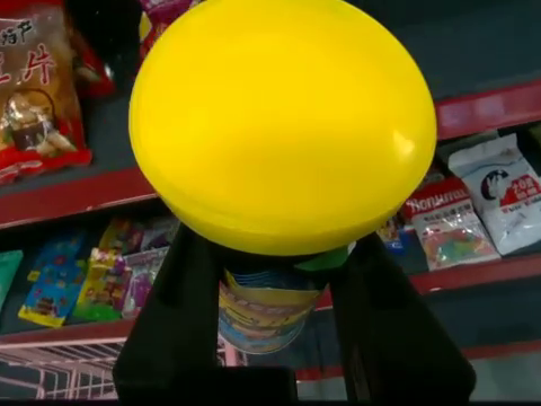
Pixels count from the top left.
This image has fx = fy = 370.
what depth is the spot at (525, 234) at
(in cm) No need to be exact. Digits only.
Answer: 70
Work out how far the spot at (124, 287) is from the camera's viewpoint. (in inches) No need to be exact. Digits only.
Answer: 30
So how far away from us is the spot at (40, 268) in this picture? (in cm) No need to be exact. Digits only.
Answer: 82
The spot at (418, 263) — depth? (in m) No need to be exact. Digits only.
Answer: 0.71
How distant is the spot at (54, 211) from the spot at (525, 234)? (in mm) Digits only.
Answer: 782
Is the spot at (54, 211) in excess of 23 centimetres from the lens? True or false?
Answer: true
